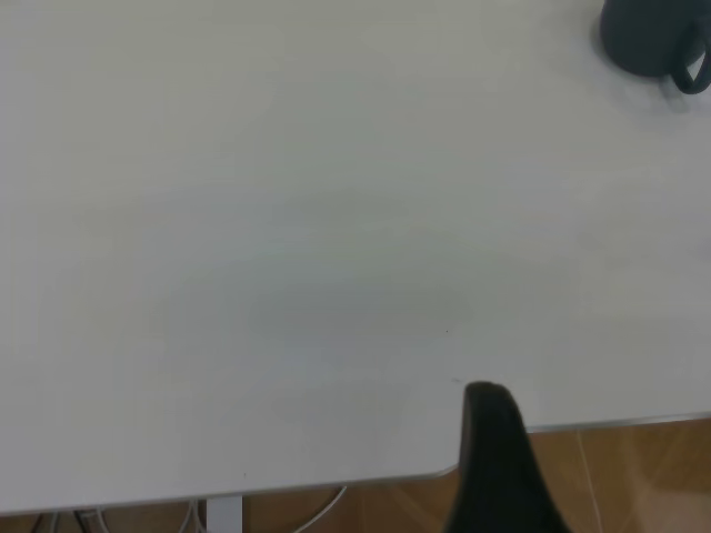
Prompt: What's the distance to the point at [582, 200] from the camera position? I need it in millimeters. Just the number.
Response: 503

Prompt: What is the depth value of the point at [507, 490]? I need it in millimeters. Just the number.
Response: 89

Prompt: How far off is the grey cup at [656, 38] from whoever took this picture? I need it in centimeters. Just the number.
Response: 51.3

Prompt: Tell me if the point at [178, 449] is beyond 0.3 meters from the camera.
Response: Yes.

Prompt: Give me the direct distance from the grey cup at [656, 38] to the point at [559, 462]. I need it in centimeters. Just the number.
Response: 96.7

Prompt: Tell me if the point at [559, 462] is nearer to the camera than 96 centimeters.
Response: No.

